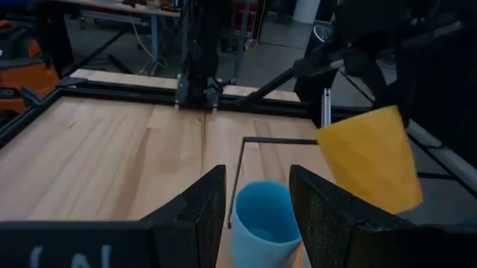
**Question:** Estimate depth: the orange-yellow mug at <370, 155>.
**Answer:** Around 9.3 inches.

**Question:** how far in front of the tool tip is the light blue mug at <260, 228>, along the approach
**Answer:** 7.6 inches along the approach axis.

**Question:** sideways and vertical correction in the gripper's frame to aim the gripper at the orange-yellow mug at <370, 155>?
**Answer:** It's 4.6 inches right and 1.7 inches down.

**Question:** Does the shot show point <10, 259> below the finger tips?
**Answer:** Yes.

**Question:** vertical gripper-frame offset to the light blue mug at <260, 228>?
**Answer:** 7.6 inches down.

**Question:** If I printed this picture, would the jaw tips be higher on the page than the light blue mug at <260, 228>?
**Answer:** Yes.

